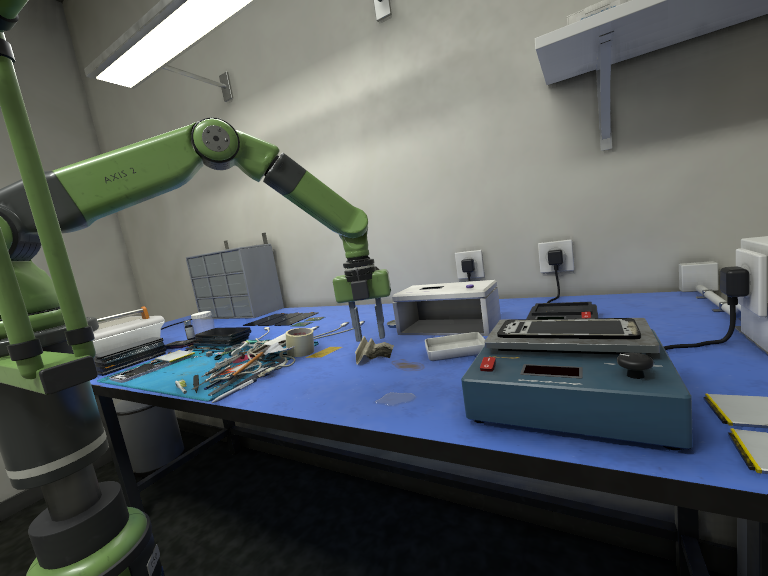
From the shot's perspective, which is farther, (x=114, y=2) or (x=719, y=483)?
(x=114, y=2)

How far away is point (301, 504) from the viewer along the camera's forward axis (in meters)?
1.385

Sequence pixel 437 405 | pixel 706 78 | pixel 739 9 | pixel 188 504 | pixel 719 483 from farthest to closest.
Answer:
pixel 188 504
pixel 706 78
pixel 739 9
pixel 437 405
pixel 719 483

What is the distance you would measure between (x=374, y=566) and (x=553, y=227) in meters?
1.147

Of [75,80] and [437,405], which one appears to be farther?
[75,80]

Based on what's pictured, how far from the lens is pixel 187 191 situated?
168.2cm

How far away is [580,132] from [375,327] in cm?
71.9

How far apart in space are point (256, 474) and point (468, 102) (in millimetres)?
1748

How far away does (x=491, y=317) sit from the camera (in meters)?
0.741

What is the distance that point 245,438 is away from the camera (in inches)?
72.72

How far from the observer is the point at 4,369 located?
0.398m

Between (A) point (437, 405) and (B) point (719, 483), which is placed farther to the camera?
(A) point (437, 405)

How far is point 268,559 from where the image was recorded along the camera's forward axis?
115.9 cm

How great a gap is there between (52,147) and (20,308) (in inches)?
84.68

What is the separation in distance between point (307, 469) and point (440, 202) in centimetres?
132.8

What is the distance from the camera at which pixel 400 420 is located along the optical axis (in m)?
0.449

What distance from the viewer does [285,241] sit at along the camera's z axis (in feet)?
4.707

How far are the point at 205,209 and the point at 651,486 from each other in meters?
1.805

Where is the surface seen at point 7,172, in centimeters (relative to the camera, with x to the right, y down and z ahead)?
(-180.5, -55.4, 166.3)

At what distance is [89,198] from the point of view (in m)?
0.505

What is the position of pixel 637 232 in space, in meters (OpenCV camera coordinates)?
(0.625, -0.137, 0.855)

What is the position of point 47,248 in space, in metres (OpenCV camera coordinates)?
(-0.349, -0.041, 0.360)

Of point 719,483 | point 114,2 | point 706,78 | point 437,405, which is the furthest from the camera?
point 114,2
